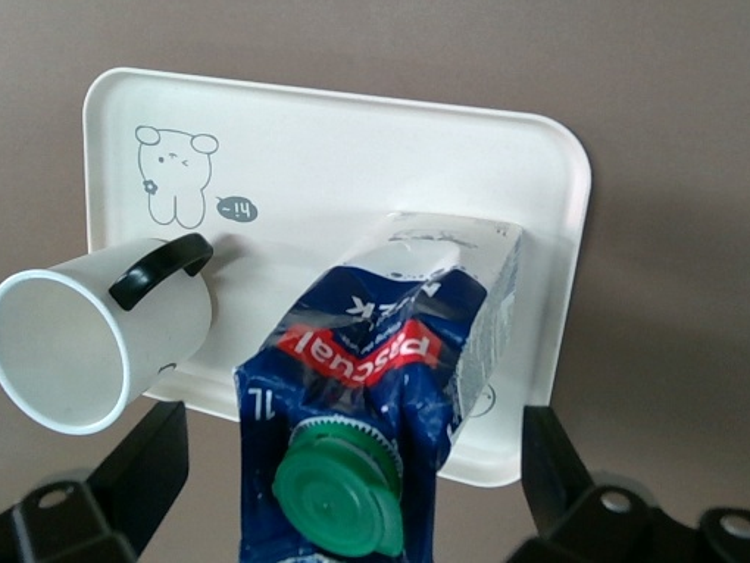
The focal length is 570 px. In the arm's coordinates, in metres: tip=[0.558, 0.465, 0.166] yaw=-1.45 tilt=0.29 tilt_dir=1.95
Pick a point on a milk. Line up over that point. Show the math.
Milk: pixel (394, 372)
Where the gripper would land: (360, 419)
Error right in the picture: about 0.013 m
Error up in the picture: about 0.021 m
Picture right, in the arm's axes = (cos(yaw), sin(yaw)) = (cos(-1.45), sin(-1.45)) = (0.121, -0.993)
Picture up, in the arm's axes = (-sin(yaw), cos(yaw)) = (0.993, 0.121)
Move = error right * picture right + error up * picture up = 0.013 * (0.121, -0.993) + 0.021 * (0.993, 0.121) = (0.022, -0.010) m
New position = tip + move = (0.558, 0.465) + (0.022, -0.010) = (0.580, 0.455) m
Length of the move = sqrt(0.022^2 + (-0.010)^2) = 0.024 m
Lined up before the move (within 0.02 m)? 0.024 >= 0.02, so no
